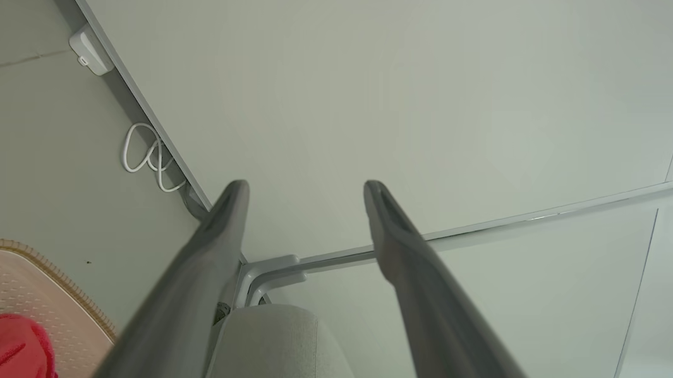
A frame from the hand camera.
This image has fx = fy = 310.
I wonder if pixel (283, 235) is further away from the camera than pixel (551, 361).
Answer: no
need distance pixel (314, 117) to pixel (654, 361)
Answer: roughly 167.7 cm
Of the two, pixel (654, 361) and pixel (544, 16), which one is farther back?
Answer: pixel (654, 361)
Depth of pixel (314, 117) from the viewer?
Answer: roughly 70.0 cm
